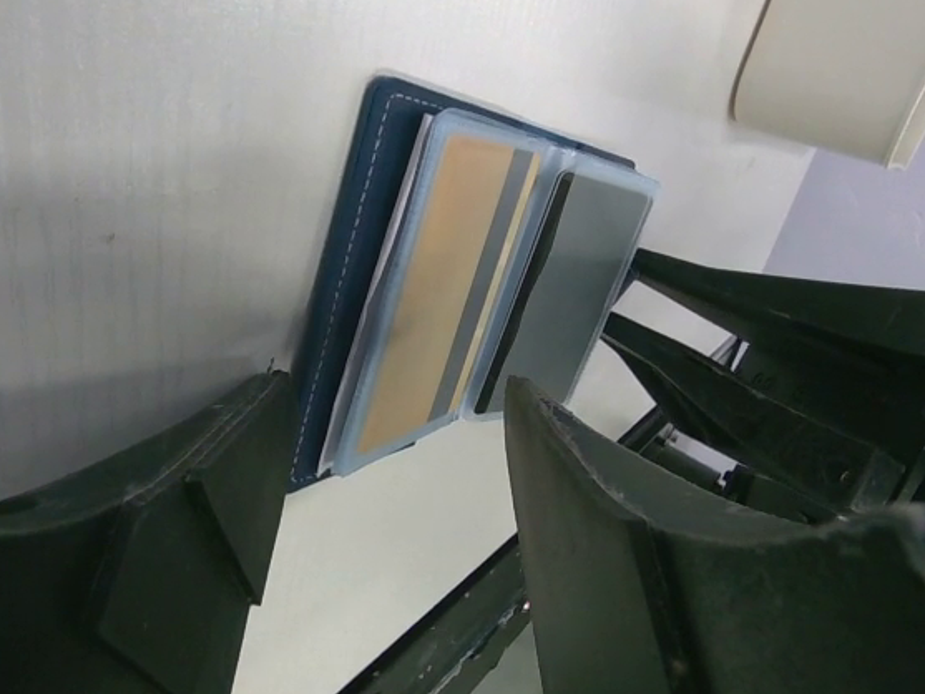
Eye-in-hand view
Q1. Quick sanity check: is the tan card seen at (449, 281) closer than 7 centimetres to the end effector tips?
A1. Yes

